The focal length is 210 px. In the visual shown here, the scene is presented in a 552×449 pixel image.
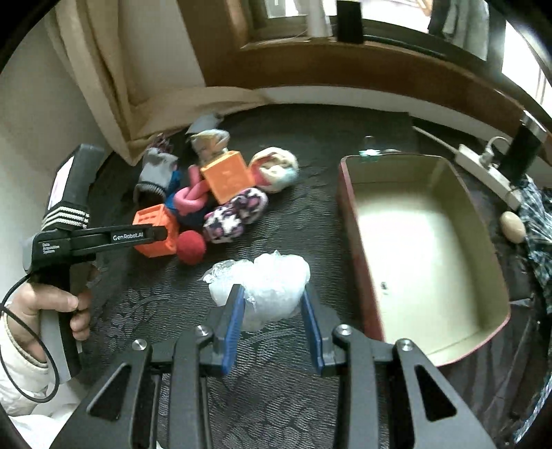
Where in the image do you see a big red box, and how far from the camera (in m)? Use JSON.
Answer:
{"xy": [355, 221], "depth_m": 0.200}

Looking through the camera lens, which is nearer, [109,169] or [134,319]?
[134,319]

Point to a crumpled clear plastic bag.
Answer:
(265, 283)

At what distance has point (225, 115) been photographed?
440 mm

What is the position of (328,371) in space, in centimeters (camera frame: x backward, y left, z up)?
(-6.5, -2.1, -5.0)

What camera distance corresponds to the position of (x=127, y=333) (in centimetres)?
22.4

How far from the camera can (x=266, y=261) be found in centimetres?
13.2

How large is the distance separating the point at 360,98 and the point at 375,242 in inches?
14.22

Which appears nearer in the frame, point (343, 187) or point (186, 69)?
point (343, 187)

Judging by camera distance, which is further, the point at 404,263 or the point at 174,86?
the point at 174,86

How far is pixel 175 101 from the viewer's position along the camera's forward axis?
0.404m

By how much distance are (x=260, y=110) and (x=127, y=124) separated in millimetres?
339

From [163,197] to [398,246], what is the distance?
0.324 meters

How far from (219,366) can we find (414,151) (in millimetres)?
421

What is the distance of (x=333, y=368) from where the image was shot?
6.4 centimetres

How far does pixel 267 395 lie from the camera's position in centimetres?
17.2

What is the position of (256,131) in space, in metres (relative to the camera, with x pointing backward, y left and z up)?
(-0.391, 0.031, 0.211)

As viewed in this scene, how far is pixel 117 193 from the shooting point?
15.28 inches

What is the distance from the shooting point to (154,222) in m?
0.250
